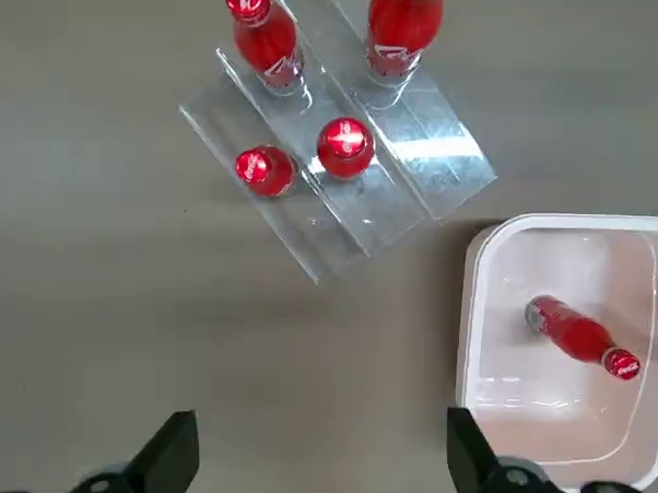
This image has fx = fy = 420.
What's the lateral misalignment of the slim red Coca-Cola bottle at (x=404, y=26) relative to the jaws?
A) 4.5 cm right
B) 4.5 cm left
A)

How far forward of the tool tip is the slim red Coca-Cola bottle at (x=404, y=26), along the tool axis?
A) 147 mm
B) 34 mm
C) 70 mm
A)

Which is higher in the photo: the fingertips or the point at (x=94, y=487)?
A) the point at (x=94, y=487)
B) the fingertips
B)

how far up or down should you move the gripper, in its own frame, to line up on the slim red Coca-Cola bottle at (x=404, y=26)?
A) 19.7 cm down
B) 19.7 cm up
B)

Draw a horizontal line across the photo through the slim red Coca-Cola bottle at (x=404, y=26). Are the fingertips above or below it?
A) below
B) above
A)

